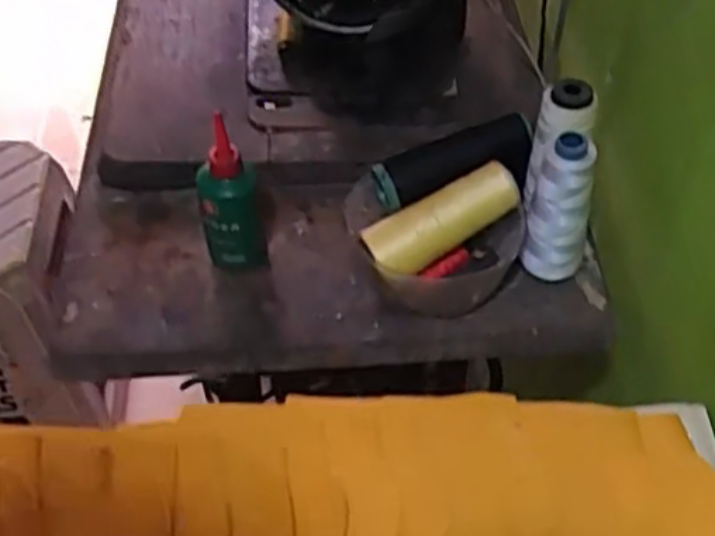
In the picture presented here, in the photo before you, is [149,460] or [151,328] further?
[151,328]

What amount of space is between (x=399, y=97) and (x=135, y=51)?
0.241m

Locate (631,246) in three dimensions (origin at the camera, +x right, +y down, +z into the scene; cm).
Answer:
(24.1, -1.9, 77.7)

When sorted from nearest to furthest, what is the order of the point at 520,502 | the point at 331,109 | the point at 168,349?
the point at 520,502
the point at 168,349
the point at 331,109

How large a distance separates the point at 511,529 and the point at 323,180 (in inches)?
13.48

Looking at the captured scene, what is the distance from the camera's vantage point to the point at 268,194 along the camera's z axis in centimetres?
75.1

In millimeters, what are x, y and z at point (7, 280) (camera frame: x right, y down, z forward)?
(-435, 19, 1204)

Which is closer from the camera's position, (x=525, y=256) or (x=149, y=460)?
(x=149, y=460)

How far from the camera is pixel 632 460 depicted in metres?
0.529

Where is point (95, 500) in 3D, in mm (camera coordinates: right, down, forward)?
(-146, 132, 525)

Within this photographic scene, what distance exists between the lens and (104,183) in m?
0.752

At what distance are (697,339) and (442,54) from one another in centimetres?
32.5

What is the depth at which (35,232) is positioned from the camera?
1.253 meters

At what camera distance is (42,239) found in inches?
49.25

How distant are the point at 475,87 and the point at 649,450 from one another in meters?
0.380

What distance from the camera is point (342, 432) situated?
53.7 centimetres

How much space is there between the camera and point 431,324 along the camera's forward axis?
63.2 cm

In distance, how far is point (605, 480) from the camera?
0.520 meters

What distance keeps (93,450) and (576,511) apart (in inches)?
11.04

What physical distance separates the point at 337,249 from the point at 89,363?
186 mm

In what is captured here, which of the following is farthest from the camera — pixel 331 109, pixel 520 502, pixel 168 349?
pixel 331 109

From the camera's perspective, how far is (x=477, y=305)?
0.639m
